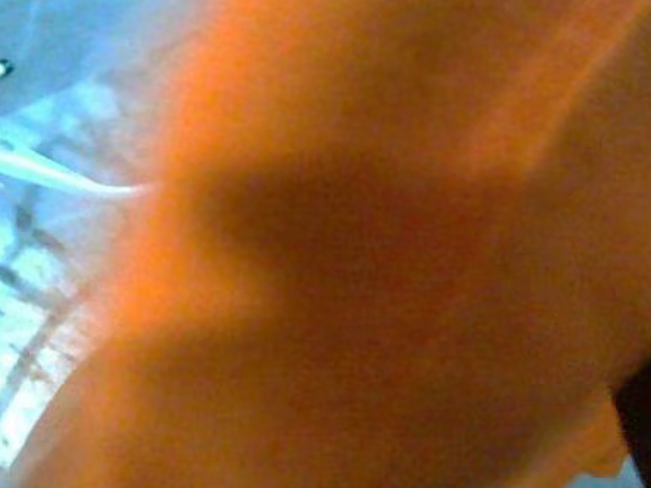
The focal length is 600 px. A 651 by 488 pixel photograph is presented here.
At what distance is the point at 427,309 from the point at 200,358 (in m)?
0.024

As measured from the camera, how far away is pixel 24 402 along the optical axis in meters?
0.797

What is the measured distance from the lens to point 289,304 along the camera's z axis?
65mm

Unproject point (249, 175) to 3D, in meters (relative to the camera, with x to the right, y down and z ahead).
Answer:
(-0.009, -0.008, 0.071)

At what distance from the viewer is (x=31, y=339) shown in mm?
836

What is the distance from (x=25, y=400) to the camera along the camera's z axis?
79.7cm

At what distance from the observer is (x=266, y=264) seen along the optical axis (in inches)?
2.63

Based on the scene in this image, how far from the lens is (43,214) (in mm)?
931

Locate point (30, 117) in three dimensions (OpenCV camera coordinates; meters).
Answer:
(-0.488, -0.210, 1.030)

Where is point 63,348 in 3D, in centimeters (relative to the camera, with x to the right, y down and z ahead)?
(-34.3, 13.7, 82.9)

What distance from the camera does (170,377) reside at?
6.4cm

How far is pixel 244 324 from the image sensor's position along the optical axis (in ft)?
0.213

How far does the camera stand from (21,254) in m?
0.900
